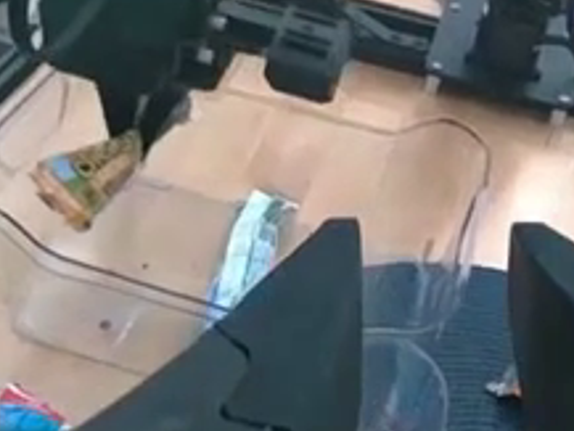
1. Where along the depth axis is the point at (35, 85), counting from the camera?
680 mm
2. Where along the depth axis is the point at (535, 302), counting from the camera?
95 mm
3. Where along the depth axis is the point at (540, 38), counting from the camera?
693 mm
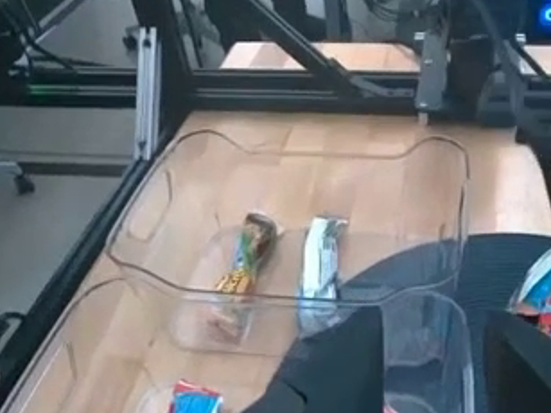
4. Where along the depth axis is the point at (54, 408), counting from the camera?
474 mm
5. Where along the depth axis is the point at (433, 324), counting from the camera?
462 mm
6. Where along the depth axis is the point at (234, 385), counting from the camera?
457 mm
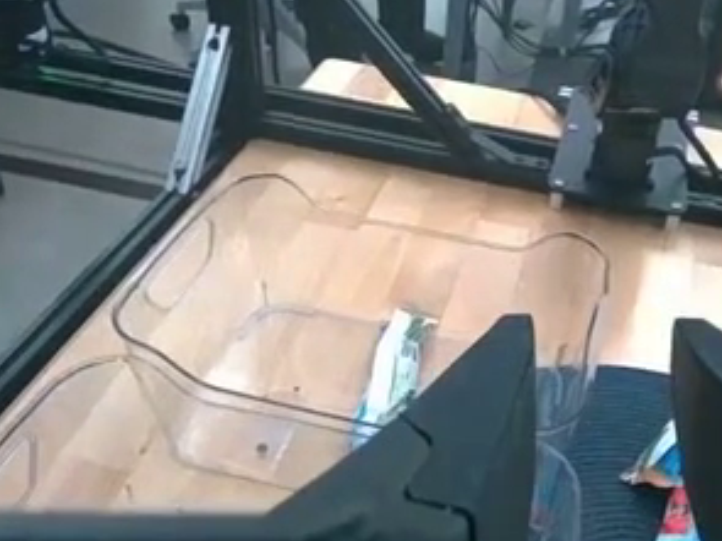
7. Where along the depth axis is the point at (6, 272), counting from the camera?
1990 mm
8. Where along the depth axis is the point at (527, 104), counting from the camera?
883 mm
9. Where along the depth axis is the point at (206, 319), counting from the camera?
613 mm
